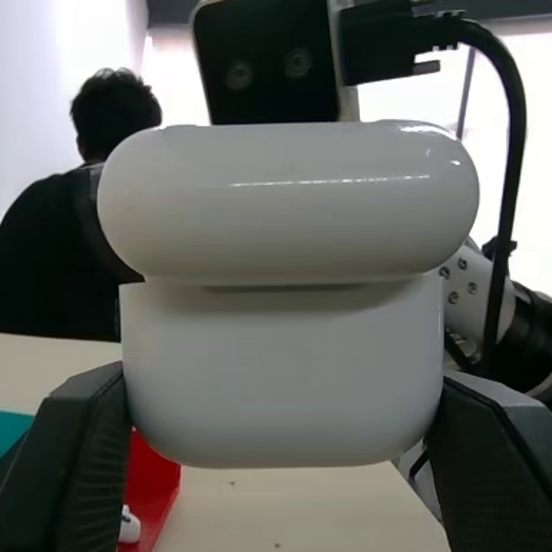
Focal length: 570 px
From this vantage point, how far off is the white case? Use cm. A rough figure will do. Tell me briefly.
In camera coordinates, the white case has a depth of 8 cm.
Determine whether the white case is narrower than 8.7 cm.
yes
